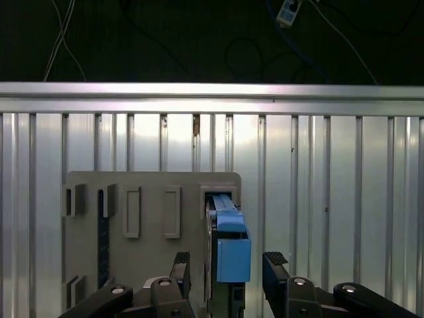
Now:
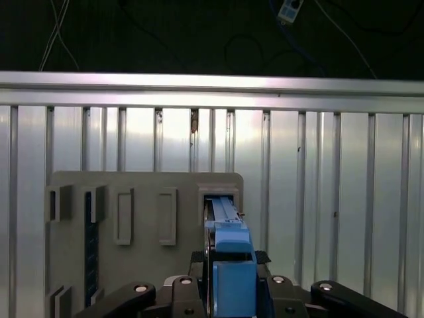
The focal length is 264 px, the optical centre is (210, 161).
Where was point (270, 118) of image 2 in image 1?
[266, 122]
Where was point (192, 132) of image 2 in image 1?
[194, 135]
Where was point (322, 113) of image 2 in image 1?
[314, 117]
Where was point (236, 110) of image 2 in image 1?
[234, 115]
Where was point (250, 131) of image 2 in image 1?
[247, 134]
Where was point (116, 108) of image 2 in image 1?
[125, 115]
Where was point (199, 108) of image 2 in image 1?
[201, 113]
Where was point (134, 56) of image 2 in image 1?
[137, 60]
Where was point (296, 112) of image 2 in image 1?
[289, 116]
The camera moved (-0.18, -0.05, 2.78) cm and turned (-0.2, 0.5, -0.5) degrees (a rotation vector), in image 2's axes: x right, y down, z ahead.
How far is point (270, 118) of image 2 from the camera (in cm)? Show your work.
Same point in image 1: (266, 122)
Lens distortion: small
Without the rotation = (266, 122) rotated by (0.2, -0.5, 0.5) degrees = (264, 122)
Disparity in x = 264 - 270 = -6 px, too small to triangulate
Estimated depth: about 29.4 cm
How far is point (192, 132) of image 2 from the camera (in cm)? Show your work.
Same point in image 1: (194, 135)
Lens distortion: small
Without the rotation = (194, 135) rotated by (0.2, -0.5, 0.5) degrees = (192, 134)
Disparity in y = 134 - 132 = 2 px, too small to triangulate
Estimated depth: about 29.5 cm
